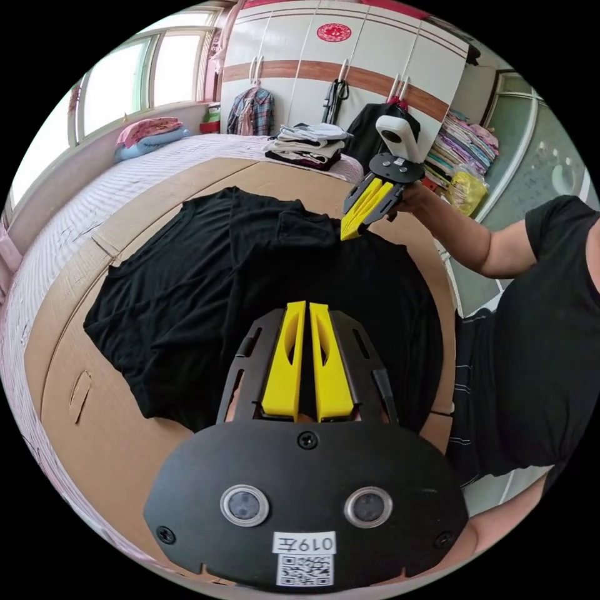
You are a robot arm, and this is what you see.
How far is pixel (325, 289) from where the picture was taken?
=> 283 mm
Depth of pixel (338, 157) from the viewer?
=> 823 mm
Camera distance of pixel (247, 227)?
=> 342 mm
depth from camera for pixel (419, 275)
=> 359 mm
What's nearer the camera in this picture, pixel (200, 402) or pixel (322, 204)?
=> Pixel (200, 402)
